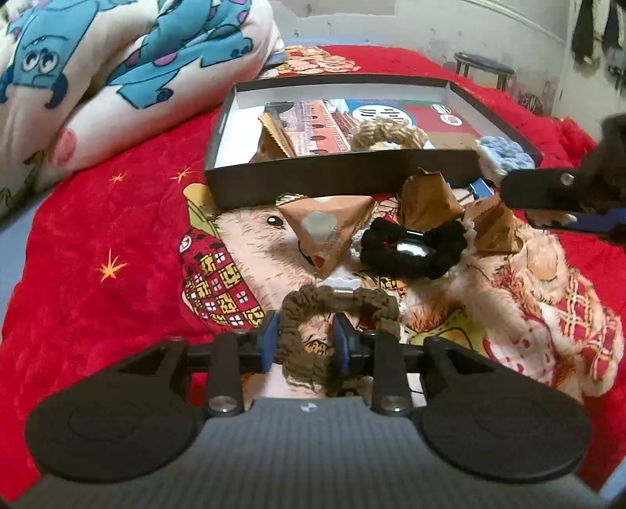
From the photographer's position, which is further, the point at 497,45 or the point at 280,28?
the point at 497,45

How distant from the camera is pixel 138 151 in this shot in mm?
307

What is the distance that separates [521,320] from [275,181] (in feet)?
0.66

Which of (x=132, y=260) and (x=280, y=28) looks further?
(x=280, y=28)

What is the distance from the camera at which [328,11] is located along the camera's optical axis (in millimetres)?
931

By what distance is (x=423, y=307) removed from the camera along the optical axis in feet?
0.55

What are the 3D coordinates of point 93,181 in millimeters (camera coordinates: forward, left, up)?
(267, 253, 79)

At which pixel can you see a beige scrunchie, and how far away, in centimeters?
(387, 135), 19.6 centimeters

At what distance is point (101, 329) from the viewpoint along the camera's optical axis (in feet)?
0.47

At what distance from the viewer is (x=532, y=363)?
0.422ft

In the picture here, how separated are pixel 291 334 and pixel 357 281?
0.189 feet

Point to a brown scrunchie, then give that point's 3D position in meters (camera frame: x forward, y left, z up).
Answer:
(340, 303), at (0.157, -0.017, -0.030)

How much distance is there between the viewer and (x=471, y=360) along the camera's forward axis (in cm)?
7.6

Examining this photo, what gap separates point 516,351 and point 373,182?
16.4 centimetres

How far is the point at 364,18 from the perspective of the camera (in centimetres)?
98.8

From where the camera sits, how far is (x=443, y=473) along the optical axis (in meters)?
0.04

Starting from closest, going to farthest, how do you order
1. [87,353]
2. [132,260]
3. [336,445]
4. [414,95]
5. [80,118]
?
[336,445] → [87,353] → [132,260] → [80,118] → [414,95]

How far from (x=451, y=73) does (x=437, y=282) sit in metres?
0.64

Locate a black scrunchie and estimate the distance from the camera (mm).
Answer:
(414, 248), 183 mm

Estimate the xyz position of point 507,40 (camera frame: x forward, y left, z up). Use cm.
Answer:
(122.5, -132.6, 139.7)
